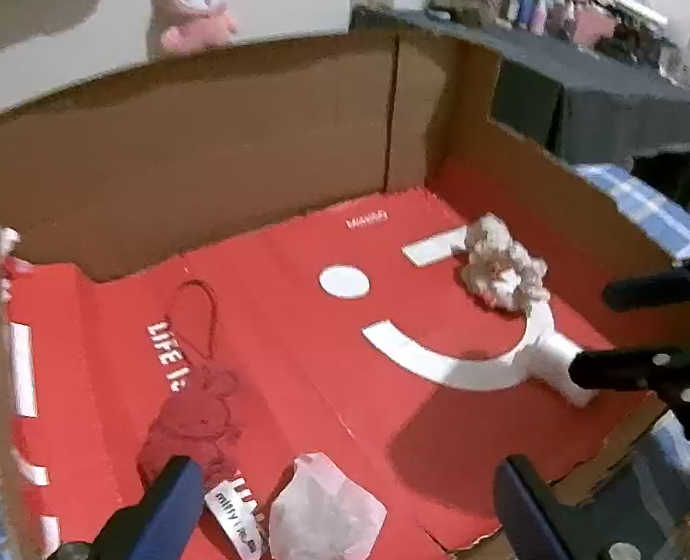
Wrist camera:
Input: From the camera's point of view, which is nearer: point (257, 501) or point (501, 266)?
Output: point (257, 501)
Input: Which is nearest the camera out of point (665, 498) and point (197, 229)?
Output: point (665, 498)
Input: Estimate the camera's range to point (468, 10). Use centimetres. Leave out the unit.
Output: 99.7
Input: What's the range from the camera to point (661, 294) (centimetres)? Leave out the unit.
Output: 20.3
